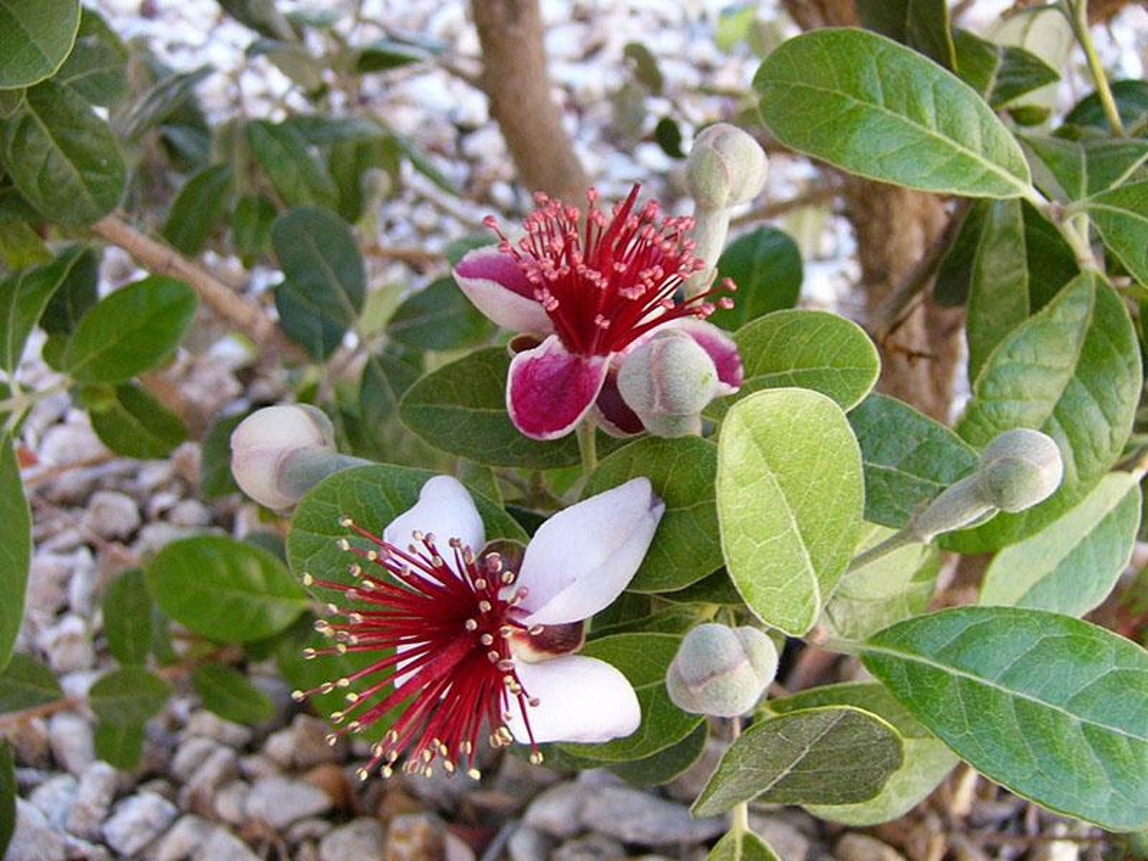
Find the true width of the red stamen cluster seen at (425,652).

2.8 centimeters.

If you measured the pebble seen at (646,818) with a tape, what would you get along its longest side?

2.7 centimeters.

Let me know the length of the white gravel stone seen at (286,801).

1.6 centimeters.

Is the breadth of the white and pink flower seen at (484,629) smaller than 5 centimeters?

Yes.

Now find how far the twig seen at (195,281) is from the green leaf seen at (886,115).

15.3 centimeters.

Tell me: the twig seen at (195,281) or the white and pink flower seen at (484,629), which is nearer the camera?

The white and pink flower.

